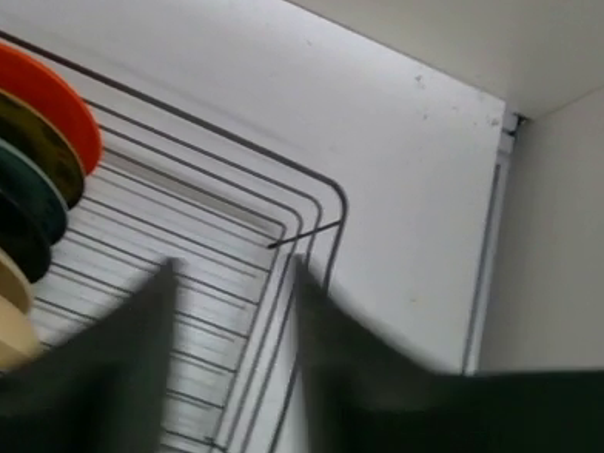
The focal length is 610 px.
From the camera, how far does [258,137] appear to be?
0.588 metres

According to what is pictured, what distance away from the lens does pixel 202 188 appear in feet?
1.824

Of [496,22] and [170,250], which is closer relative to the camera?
[170,250]

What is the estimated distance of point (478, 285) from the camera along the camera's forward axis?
2.184 feet

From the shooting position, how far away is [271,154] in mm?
587

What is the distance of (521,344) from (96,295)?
418mm

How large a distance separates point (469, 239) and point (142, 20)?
401 millimetres

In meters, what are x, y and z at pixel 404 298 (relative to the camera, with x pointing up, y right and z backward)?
(-0.070, 0.100, -0.614)

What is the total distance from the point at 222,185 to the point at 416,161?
215 millimetres

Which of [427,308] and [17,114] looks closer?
[17,114]

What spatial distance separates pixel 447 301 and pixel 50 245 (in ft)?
1.299

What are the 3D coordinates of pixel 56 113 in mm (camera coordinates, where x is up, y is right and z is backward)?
(78, -169, -404)

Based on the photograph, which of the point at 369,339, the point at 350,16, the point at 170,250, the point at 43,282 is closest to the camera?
the point at 369,339

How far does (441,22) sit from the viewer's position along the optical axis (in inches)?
23.79

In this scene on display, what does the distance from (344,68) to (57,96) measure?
331mm

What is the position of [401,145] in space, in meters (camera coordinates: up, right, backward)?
(0.086, 0.104, -0.647)

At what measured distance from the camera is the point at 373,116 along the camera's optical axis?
0.641 meters

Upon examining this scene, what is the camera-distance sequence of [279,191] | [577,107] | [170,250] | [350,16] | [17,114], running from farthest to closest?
[577,107] → [350,16] → [279,191] → [170,250] → [17,114]

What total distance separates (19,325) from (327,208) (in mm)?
330

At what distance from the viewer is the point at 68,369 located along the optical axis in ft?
0.261

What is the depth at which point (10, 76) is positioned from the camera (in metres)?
0.384

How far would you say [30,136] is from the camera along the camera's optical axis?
0.392 meters

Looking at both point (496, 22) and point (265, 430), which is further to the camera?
point (496, 22)
